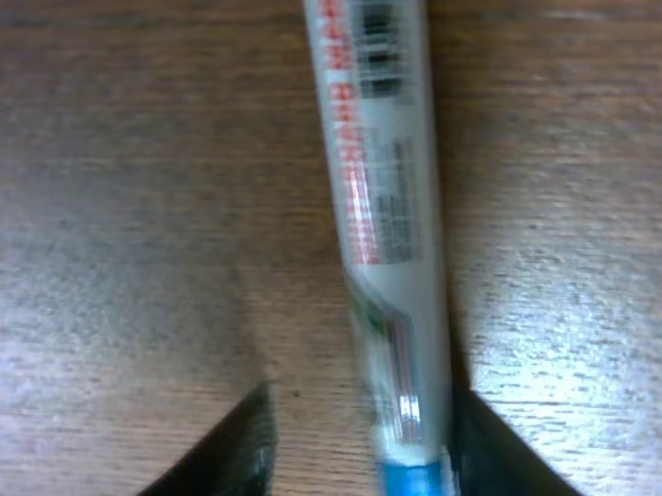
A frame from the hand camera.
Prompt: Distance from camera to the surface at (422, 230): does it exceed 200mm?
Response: No.

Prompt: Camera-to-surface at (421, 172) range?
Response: 70mm.

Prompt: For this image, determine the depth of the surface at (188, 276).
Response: 94mm.

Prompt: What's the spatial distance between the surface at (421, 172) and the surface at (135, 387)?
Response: 84mm.

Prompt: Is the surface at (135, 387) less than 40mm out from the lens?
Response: No.

